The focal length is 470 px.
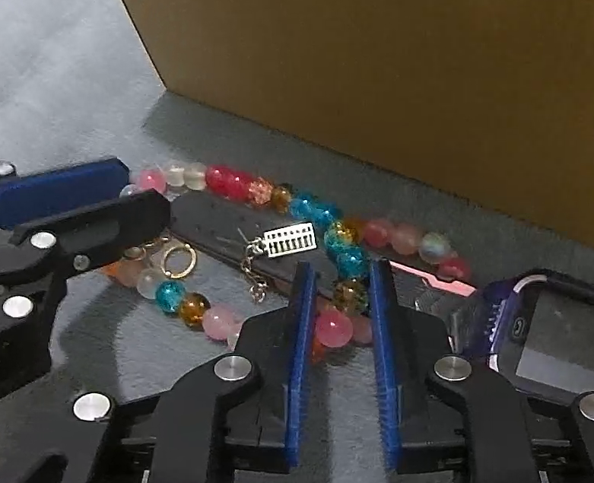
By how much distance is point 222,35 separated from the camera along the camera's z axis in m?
0.140

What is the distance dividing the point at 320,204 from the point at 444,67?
57 mm

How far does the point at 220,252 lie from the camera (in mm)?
154

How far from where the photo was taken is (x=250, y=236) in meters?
0.153

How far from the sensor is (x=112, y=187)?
0.161 meters

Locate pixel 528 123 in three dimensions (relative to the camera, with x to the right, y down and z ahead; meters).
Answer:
(0.057, -0.028, 0.103)

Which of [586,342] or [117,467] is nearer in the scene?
[117,467]

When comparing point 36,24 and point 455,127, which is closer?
point 455,127

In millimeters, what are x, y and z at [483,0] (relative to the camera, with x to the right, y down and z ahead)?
(37, -48, 80)

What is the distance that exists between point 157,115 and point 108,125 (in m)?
0.026

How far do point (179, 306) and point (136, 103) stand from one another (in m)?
0.109

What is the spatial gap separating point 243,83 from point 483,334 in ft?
0.375

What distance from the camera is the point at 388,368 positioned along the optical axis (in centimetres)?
8.4

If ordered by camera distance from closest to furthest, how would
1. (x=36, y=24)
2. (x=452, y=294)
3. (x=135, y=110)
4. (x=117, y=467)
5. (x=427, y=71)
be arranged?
(x=117, y=467) → (x=427, y=71) → (x=452, y=294) → (x=135, y=110) → (x=36, y=24)

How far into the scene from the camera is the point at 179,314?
0.144 meters

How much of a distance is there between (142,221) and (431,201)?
0.309ft

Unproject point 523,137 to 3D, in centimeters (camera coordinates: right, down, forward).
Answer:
(5.8, -2.6, 10.8)

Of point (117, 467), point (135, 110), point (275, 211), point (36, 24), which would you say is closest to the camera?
point (117, 467)

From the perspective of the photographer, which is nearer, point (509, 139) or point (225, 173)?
point (509, 139)

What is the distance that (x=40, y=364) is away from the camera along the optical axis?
0.306ft

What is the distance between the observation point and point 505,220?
0.142 metres

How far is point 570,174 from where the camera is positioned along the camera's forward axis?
0.360ft

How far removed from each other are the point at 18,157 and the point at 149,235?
11.5cm
